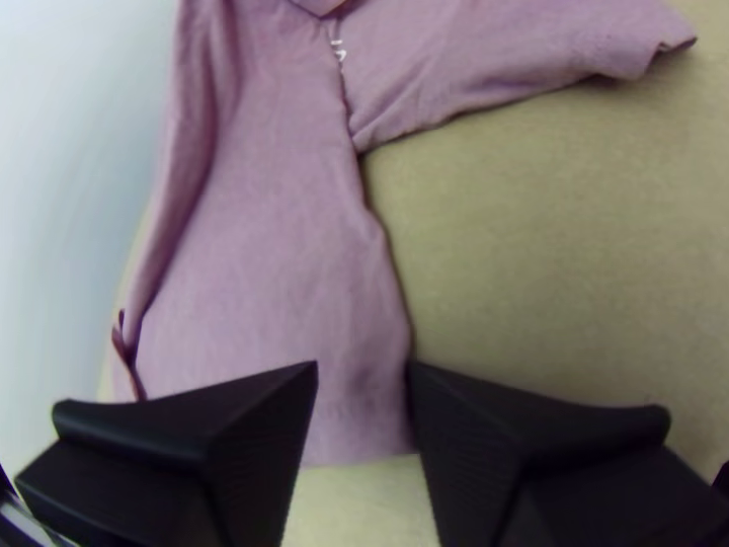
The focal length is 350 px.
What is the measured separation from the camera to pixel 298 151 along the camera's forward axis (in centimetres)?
18.7

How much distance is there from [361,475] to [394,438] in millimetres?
20

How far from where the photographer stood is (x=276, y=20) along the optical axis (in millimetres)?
242

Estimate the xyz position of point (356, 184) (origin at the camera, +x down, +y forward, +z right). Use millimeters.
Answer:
(-39, 150, -3)

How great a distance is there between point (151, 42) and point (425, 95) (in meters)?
0.531

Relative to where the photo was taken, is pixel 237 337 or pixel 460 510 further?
pixel 237 337

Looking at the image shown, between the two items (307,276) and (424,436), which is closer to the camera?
(424,436)

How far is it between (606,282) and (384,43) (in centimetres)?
17.8

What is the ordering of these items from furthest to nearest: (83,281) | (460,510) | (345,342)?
(83,281), (345,342), (460,510)

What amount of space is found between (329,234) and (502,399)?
0.107 metres

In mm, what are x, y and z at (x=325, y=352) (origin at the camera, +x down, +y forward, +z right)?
(31, 136, -15)

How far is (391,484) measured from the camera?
4.09 inches

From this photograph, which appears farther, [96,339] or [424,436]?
[96,339]

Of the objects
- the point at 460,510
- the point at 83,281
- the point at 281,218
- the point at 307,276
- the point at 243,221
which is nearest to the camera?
the point at 460,510

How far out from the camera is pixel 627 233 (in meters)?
0.083

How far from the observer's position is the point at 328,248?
151mm

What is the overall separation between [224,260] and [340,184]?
0.302 feet

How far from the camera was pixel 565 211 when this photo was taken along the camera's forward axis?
0.318ft

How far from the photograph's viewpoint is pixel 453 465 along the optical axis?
6.9 cm

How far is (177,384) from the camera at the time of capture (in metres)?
0.199

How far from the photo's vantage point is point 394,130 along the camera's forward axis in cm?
14.6

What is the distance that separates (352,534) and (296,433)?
63 millimetres

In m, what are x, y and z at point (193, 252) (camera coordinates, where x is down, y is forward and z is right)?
(-0.015, 0.231, -0.123)
